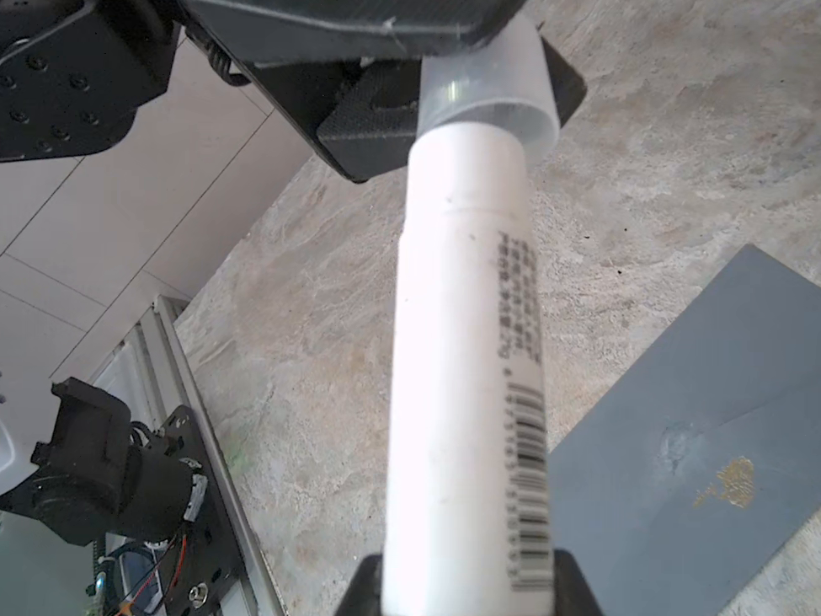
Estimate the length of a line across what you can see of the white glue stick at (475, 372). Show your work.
Real size ~ 2.3 cm
Endpoints: (391, 372), (544, 372)
Apparent size = 544 - 391 = 153 px
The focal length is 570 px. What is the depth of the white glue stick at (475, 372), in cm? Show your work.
Distance from the camera = focal length * real size / apparent size = 570 * 2.3 / 153 = 8.6 cm
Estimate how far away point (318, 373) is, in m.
0.496
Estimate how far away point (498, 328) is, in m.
0.085
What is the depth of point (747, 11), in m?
0.428
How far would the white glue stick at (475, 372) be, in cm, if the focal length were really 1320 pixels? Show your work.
Distance from the camera = focal length * real size / apparent size = 1320 * 2.3 / 153 = 19.8 cm
